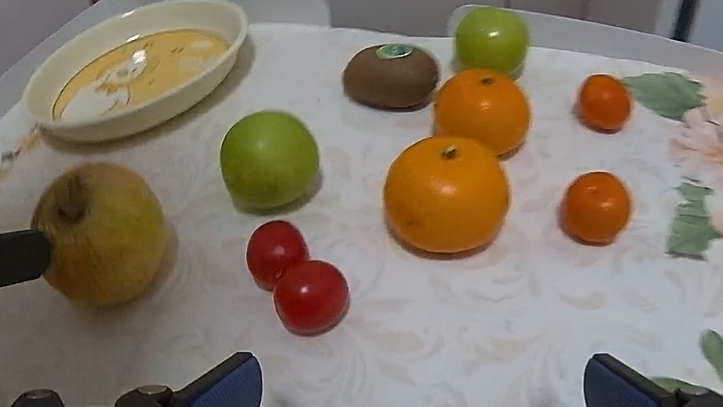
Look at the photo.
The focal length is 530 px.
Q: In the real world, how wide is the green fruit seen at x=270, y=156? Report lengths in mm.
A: Around 53 millimetres.
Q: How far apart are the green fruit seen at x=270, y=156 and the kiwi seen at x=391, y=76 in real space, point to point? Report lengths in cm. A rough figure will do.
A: Around 11 centimetres.
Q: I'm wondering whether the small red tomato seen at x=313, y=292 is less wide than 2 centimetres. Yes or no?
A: No.
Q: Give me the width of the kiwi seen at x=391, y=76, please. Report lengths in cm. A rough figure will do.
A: Around 4 centimetres.
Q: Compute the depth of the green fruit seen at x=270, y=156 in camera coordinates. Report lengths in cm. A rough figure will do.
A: Around 26 centimetres.
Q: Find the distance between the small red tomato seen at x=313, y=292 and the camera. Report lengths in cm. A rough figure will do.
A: Around 22 centimetres.
